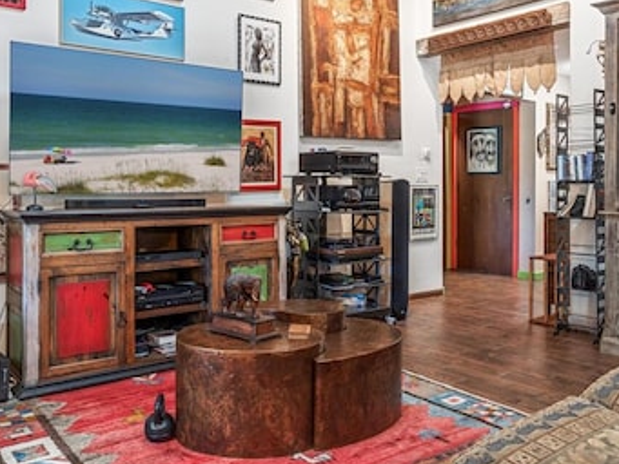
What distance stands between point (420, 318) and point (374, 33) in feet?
8.17

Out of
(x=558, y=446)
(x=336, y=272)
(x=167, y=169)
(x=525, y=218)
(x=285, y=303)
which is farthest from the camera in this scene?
(x=525, y=218)

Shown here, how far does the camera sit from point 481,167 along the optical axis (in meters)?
8.05

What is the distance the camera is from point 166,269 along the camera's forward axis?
389 centimetres

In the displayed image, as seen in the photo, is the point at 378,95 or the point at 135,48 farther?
the point at 378,95

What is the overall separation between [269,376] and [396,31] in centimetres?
398

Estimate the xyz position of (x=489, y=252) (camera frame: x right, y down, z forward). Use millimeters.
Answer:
(2294, 244, 7948)

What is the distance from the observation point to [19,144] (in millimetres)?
3399

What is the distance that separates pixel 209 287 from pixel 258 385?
150 cm

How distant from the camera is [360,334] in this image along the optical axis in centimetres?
288

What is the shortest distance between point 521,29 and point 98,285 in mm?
3713

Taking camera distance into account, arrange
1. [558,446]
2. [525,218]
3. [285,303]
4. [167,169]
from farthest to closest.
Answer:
1. [525,218]
2. [167,169]
3. [285,303]
4. [558,446]

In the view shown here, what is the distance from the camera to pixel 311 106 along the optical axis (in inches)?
196

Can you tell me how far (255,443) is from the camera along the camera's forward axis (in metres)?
2.53

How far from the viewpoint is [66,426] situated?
2888 millimetres

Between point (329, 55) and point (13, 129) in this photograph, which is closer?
point (13, 129)

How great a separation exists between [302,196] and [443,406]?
7.07 ft

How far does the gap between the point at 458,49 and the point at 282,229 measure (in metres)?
2.47

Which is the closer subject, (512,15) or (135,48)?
(135,48)

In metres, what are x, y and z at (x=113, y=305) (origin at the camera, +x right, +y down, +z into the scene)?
(-1.09, 0.40, 3.50)

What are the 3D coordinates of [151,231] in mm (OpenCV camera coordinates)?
(-1041, -17, 4109)

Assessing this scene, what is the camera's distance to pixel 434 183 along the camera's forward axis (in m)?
5.92

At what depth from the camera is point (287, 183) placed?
492 cm
